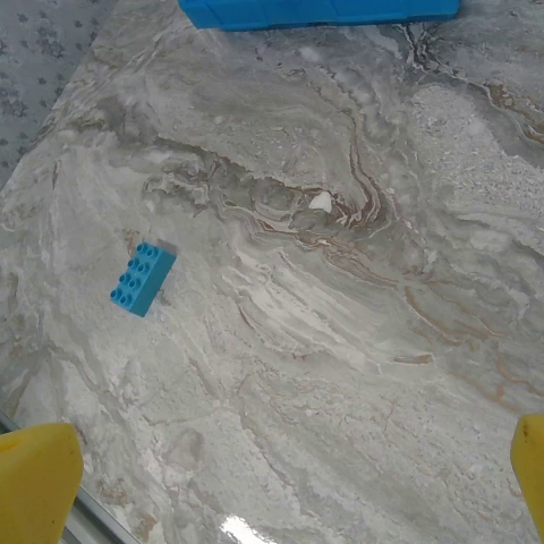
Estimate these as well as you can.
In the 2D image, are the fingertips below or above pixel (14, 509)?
The fingertips appear above pixel (14, 509) in the 2D image.
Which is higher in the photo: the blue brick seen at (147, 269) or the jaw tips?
The blue brick seen at (147, 269) is higher in the photo.
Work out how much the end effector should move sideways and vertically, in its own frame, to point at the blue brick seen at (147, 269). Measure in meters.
It's 0.129m left and 0.095m down.
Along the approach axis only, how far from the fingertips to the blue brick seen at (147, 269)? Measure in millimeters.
Roughly 293mm.
